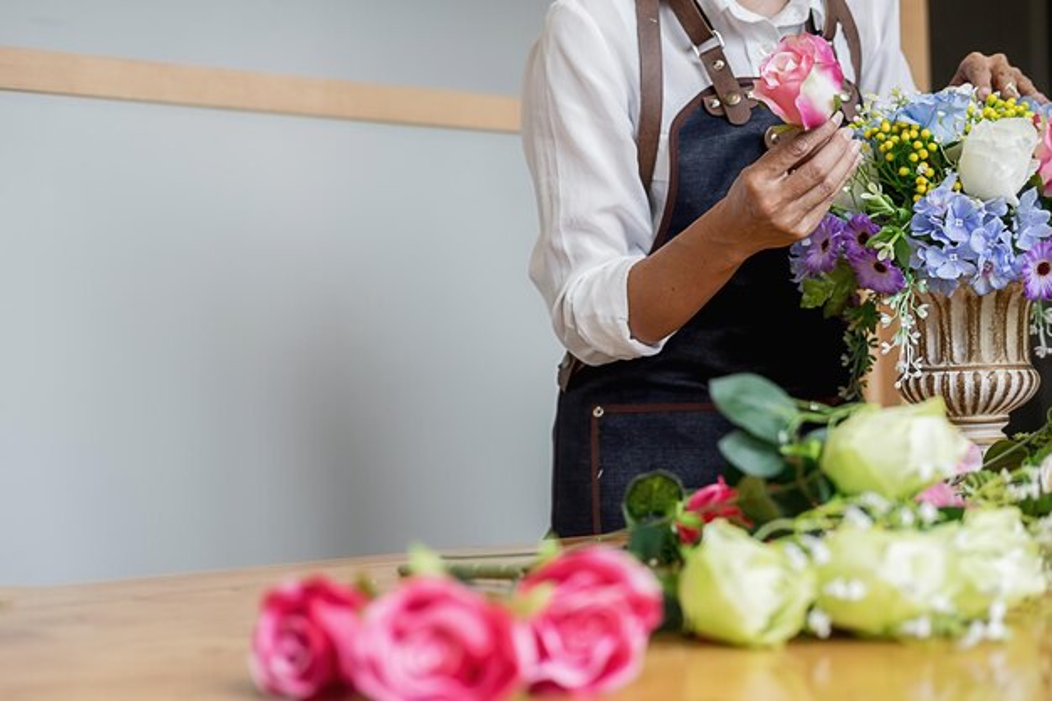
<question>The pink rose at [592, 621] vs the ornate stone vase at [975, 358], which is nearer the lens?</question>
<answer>pink rose</answer>
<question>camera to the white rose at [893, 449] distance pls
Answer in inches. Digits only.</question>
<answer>59.4</answer>
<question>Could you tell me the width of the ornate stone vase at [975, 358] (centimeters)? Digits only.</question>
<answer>15.3</answer>
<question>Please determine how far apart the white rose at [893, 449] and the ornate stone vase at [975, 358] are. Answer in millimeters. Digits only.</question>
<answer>835</answer>
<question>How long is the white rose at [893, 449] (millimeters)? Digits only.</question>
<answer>94</answer>
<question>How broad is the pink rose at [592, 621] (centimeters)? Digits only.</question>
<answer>7.8</answer>
